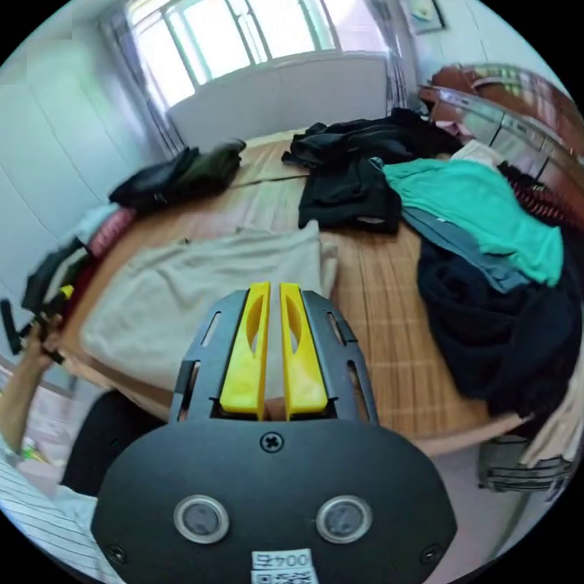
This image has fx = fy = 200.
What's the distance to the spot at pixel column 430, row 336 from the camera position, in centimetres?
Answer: 27.3 centimetres.
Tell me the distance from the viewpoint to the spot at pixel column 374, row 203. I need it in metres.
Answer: 0.419 metres.
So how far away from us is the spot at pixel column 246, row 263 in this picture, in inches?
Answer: 16.4 inches.
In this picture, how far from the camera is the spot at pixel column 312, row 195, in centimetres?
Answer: 53.6 centimetres.
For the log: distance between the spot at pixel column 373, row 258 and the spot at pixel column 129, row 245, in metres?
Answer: 0.960 metres.
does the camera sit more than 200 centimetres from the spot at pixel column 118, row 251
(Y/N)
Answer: N.
